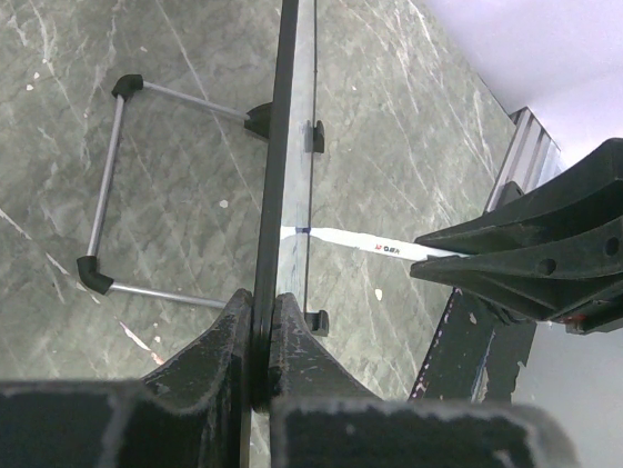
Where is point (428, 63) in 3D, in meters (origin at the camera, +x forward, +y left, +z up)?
(0.613, -0.145, 0.213)

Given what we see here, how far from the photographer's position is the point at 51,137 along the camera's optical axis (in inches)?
11.41

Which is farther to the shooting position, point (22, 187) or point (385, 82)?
point (385, 82)

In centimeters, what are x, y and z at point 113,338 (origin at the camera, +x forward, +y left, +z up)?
(27.4, 11.6, -6.1)

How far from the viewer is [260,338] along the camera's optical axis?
0.361 feet

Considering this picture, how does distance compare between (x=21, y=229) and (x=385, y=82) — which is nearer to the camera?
(x=21, y=229)

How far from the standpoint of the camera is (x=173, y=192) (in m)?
0.33

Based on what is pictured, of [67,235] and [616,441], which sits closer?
[67,235]

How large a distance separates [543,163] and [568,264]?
564mm

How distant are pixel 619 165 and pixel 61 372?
0.950 feet

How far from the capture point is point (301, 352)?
0.313 ft

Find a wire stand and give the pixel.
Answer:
(107, 187)

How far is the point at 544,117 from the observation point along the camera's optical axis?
29.62 inches

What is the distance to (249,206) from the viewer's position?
1.205 ft

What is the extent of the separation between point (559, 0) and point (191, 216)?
584 millimetres

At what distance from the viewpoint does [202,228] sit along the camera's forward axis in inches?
13.18

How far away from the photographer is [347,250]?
41.6 centimetres

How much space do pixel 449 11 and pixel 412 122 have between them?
0.857 feet
